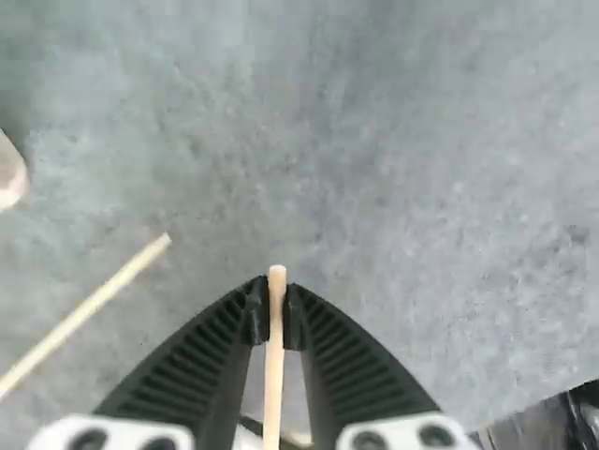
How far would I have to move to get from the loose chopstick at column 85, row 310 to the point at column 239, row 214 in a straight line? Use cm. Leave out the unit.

11.1

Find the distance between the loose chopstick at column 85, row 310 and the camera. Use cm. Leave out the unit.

26.0

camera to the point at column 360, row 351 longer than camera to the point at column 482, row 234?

no

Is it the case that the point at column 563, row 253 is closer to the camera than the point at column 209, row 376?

no

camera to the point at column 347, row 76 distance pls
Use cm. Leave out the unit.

24.7

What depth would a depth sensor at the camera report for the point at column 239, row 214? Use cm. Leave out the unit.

25.6

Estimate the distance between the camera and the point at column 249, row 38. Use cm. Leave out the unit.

24.2

